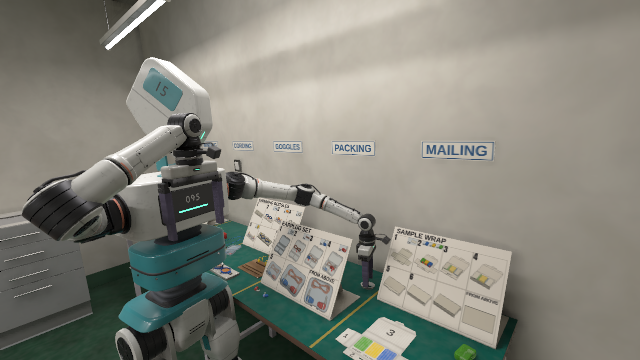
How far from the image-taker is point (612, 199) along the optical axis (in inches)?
32.28

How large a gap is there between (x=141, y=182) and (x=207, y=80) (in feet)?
5.349

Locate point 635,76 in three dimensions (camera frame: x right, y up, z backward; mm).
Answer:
(809, 266, -753)

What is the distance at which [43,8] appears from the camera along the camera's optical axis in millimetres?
2441

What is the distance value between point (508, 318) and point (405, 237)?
43.4 cm

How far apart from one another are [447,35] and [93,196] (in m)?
1.131

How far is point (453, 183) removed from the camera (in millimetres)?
1107

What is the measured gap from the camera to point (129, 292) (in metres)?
2.742

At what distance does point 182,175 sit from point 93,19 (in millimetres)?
3020

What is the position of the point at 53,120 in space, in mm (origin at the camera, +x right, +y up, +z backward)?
(-2313, 516, -2548)

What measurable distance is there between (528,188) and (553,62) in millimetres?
382

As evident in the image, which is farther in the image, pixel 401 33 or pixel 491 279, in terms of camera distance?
pixel 401 33

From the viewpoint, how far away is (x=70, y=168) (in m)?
2.660

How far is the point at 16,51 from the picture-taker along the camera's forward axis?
2351mm

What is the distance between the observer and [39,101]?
247.4 centimetres

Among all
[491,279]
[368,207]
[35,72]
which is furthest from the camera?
[35,72]

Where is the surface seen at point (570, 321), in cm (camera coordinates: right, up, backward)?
(79.5, -44.9, -93.2)

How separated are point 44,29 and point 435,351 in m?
3.562

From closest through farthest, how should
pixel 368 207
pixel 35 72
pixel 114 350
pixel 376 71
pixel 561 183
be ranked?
pixel 561 183 < pixel 376 71 < pixel 368 207 < pixel 114 350 < pixel 35 72

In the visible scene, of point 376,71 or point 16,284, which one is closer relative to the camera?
point 376,71

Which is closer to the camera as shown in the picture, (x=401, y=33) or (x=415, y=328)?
(x=415, y=328)

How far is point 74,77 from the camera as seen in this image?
2.624 metres

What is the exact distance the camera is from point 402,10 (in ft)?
3.706
